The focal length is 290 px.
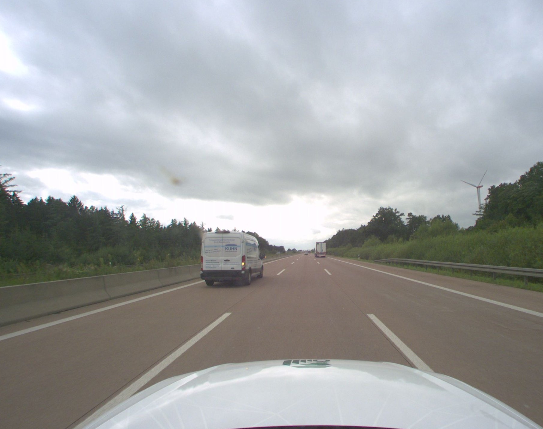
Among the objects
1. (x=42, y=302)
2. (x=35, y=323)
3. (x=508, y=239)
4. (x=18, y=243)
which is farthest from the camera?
(x=18, y=243)

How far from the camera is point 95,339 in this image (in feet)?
17.8

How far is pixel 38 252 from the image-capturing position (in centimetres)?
5588

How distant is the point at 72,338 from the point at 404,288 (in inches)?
410

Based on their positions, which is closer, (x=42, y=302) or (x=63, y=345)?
(x=63, y=345)

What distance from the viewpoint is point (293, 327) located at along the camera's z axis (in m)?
5.67

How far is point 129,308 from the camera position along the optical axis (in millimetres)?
8361

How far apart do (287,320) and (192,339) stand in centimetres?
215

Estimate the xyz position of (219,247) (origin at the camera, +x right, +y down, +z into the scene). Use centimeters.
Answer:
(-178, 120, 1051)

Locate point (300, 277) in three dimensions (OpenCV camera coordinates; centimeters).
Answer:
(184, 374, 1709)

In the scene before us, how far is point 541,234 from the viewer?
15479 mm

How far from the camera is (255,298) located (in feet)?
30.9

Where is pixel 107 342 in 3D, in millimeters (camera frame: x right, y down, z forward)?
(-2823, 2214, 5176)

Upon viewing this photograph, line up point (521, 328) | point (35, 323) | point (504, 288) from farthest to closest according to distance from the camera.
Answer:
point (504, 288), point (35, 323), point (521, 328)

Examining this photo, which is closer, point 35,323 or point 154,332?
point 154,332

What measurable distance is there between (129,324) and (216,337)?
8.21ft

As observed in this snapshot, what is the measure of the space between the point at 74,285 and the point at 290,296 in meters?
6.42

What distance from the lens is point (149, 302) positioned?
9.32 meters

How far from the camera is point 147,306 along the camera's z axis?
8.60m

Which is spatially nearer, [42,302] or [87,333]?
[87,333]

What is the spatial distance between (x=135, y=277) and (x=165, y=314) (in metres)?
5.25

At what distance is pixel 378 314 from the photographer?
6.49 m

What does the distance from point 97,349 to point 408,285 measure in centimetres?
1109
